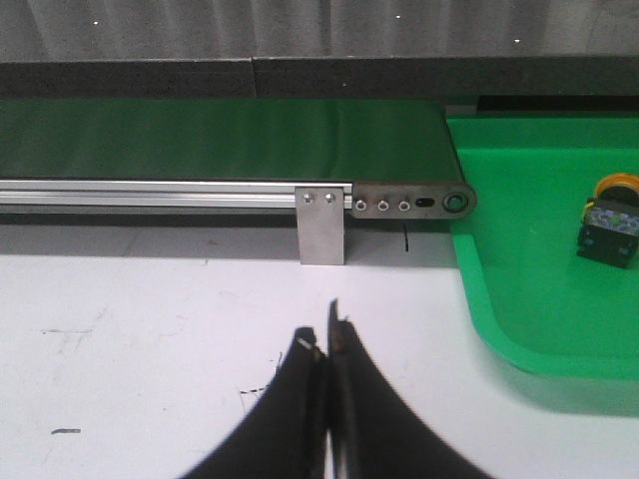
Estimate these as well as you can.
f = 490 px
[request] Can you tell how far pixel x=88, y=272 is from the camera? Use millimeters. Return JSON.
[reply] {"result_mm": 372}
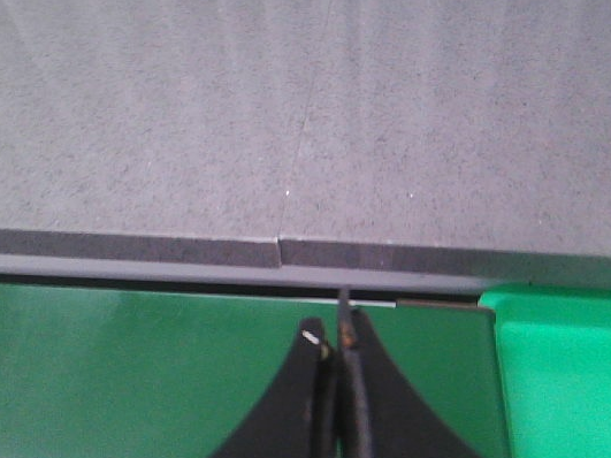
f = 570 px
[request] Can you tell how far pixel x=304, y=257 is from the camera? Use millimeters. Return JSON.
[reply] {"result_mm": 505}
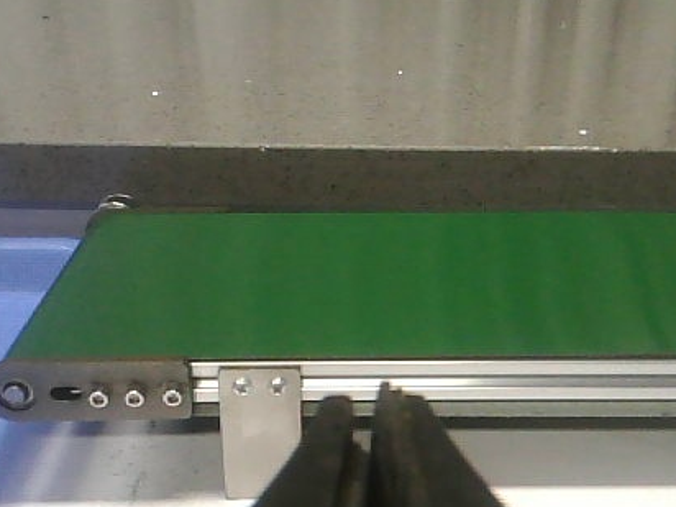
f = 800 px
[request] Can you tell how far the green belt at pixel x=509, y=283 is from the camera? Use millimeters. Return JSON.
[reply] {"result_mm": 386}
